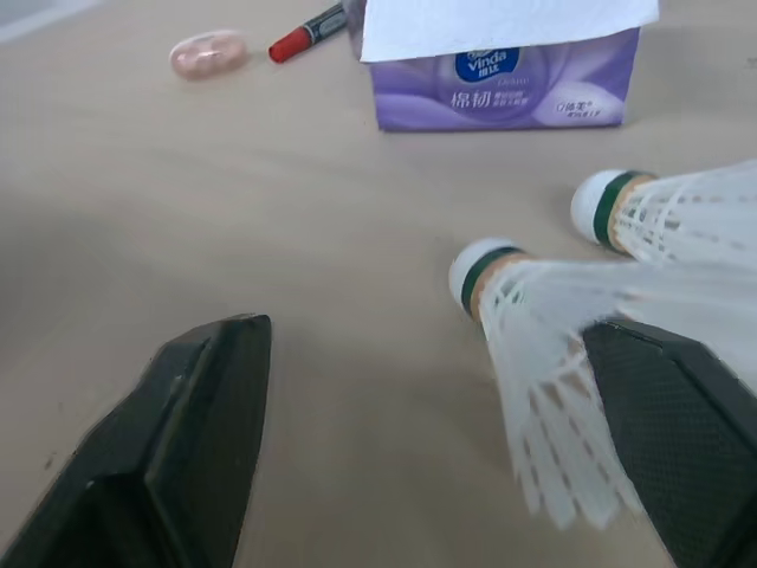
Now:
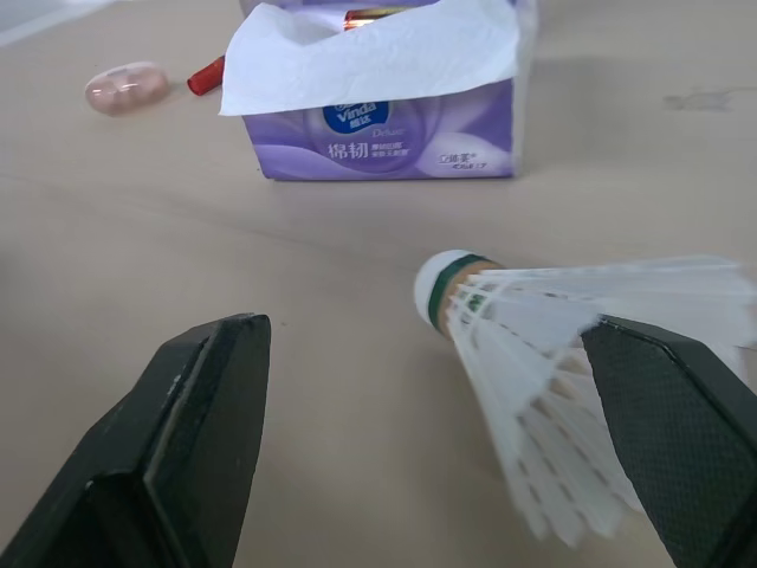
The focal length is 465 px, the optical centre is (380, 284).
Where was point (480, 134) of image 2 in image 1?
[600, 82]
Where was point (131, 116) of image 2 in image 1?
[218, 80]
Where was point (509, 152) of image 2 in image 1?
[623, 100]
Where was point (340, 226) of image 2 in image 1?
[469, 167]
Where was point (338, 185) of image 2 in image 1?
[454, 134]
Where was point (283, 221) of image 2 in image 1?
[410, 164]
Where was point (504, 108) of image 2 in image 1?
[628, 57]
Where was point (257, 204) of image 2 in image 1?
[378, 151]
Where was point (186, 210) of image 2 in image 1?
[308, 157]
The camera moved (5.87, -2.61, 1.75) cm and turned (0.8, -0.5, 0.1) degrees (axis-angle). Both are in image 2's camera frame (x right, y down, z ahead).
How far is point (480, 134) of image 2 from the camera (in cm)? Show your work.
Match in image 1: (600, 82)
Lens distortion: small
With the camera's turn undone = (600, 82) rotated by (-0.8, 0.5, -0.1) degrees = (603, 88)
Disparity in x = 603 − 480 = 123 px
Pixels from centre = 603 − 380 = 223 px
Depth = (focal length × move right − pixels from centre × move ahead) ÷ disparity = (465 × 5.87 − 223 × 1.75) ÷ 123 = (2729.55 − 390.25) ÷ 123 = 2339.3 ÷ 123 = 19.0 cm
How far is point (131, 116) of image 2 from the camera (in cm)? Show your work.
Match in image 1: (218, 80)
Lens distortion: small
With the camera's turn undone = (218, 80) rotated by (-0.8, 0.5, -0.1) degrees = (223, 89)
Disparity in x = 223 − 131 = 92 px
Pixels from centre = 223 − 380 = -157 px
Depth = (focal length × move right − pixels from centre × move ahead) ÷ disparity = (465 × 5.87 − (-157) × 1.75) ÷ 92 = (2729.55 − (-274.75)) ÷ 92 = 3004.3 ÷ 92 = 32.7 cm
